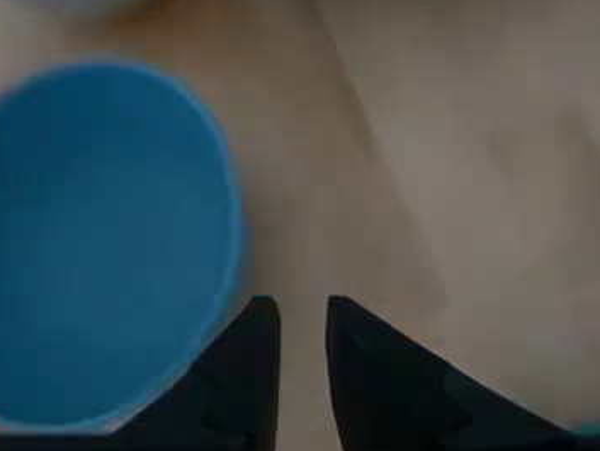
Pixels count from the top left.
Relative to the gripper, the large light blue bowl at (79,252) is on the left.
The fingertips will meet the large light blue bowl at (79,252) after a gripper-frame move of 10.2 cm left, 5.2 cm down and 15.9 cm forward.
